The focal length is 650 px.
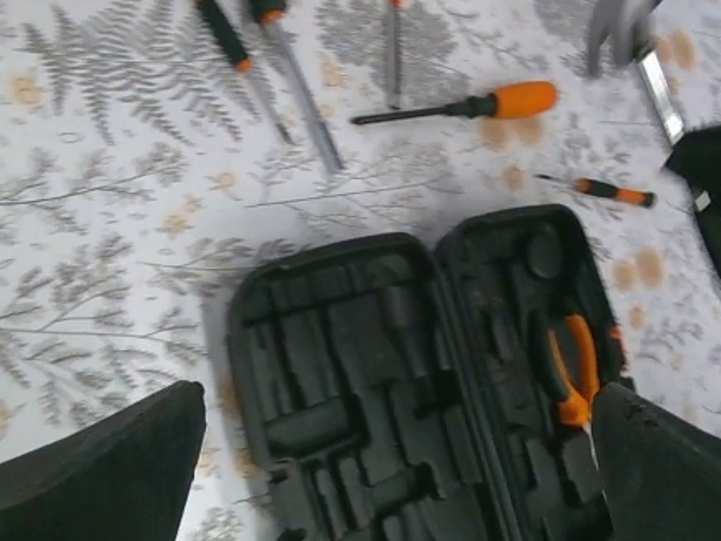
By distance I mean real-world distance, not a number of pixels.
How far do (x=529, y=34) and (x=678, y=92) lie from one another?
8.48 inches

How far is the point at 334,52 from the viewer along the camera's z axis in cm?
44.4

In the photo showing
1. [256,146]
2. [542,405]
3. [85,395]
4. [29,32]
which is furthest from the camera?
[542,405]

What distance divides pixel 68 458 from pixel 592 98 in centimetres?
57.3

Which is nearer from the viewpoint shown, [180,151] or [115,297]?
[115,297]

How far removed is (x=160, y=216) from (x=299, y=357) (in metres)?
0.108

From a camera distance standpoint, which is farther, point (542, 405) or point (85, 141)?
point (542, 405)

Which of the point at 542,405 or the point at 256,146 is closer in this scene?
the point at 256,146

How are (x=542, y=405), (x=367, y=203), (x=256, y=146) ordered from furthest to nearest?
(x=542, y=405) > (x=367, y=203) > (x=256, y=146)

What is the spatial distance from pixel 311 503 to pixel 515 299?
211mm

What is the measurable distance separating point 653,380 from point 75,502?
0.550 metres

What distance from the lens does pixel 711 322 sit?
61.1cm

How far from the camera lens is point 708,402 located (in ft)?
1.920

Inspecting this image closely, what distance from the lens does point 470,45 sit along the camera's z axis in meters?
0.512

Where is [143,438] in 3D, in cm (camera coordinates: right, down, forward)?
(-3.8, 3.0, 11.6)

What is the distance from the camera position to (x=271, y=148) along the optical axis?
405 mm

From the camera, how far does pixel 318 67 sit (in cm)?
43.5

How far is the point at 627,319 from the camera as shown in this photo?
545 mm

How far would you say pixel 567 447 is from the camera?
444mm

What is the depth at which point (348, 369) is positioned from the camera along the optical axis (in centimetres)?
37.2

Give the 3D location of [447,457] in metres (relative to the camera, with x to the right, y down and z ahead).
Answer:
(0.054, 0.117, 0.394)

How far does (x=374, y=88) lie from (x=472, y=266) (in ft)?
0.462

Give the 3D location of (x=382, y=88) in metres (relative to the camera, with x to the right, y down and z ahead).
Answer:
(0.016, -0.126, 0.458)
